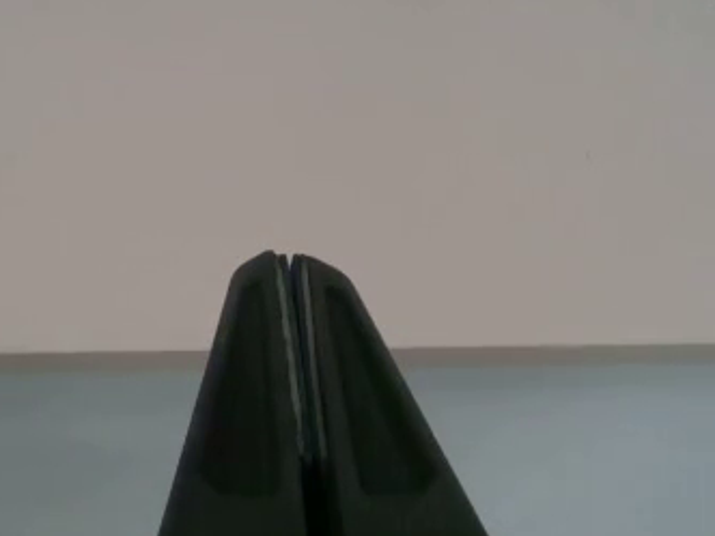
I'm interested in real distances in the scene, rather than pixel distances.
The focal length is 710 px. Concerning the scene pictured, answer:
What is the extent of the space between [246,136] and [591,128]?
9.11 inches

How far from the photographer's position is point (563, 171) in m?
0.48

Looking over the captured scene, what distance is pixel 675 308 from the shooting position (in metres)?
0.41

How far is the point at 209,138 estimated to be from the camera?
459 millimetres

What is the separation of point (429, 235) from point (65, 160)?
231 millimetres

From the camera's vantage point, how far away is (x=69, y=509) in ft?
1.66

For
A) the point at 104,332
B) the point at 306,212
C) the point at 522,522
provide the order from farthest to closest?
the point at 522,522, the point at 306,212, the point at 104,332

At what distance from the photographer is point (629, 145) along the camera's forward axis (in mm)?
502

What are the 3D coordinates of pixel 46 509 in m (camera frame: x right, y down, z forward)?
(-0.236, 0.184, 0.501)

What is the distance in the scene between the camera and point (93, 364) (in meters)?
0.35

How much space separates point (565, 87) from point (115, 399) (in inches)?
14.98

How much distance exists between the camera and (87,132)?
0.45 metres

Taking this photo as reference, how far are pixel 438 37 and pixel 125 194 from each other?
0.29 metres

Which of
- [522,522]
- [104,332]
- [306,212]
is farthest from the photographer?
[522,522]

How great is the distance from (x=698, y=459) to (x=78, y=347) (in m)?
0.41

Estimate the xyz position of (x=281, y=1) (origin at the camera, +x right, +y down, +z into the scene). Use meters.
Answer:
(-0.065, -0.220, 0.590)

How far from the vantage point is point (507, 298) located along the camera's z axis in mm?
402

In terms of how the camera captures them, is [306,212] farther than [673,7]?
No

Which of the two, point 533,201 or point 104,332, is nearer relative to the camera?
point 104,332

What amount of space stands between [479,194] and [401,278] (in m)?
0.09

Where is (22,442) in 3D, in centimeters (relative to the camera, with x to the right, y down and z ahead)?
(-20.9, 11.0, 41.3)

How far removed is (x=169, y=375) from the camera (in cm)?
37.5

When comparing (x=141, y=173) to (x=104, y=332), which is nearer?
(x=104, y=332)
